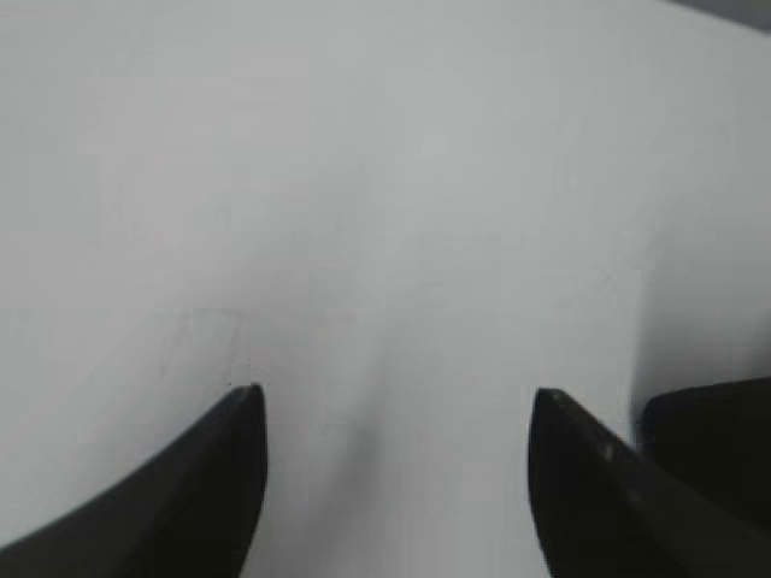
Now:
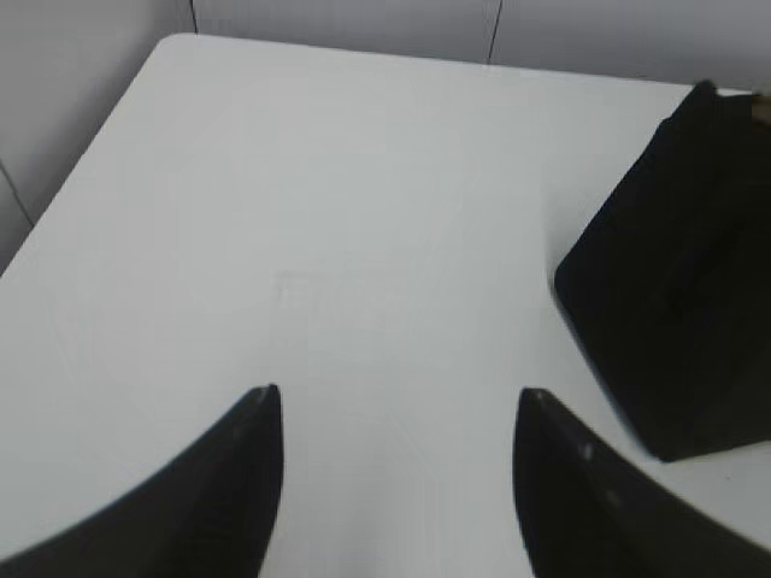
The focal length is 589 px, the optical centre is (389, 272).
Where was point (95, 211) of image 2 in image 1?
out of view
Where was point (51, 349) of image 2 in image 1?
out of view
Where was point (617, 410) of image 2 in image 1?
out of view
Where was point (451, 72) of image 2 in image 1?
out of view
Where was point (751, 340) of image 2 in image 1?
out of view
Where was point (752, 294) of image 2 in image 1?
out of view
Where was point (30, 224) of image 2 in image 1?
out of view
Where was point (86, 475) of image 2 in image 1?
out of view
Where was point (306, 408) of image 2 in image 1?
out of view
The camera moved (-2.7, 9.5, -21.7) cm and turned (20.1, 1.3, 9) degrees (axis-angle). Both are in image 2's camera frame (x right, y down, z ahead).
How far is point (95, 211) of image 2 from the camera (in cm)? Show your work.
Same point in image 1: out of view, so can't triangulate
Depth ≈ 43.6 cm
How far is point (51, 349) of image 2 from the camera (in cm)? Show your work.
Same point in image 1: out of view, so can't triangulate
Depth ≈ 35.9 cm
